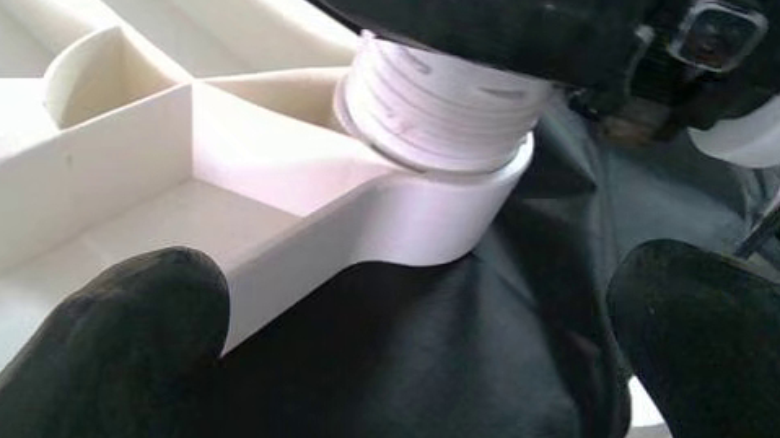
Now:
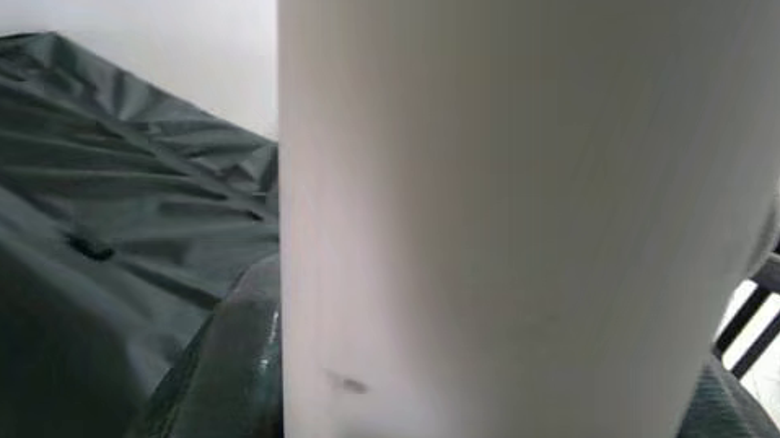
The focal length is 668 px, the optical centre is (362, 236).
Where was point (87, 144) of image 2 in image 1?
out of view
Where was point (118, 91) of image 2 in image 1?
out of view
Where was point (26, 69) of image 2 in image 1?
out of view
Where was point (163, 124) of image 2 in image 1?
out of view
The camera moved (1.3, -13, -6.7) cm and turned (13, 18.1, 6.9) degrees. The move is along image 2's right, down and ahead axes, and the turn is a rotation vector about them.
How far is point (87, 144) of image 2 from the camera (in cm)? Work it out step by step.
Same point in image 1: out of view, so can't triangulate
Depth by eye ~ 64.9 cm
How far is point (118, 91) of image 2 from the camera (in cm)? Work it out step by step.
Same point in image 1: out of view, so can't triangulate
Depth by eye ~ 76.2 cm
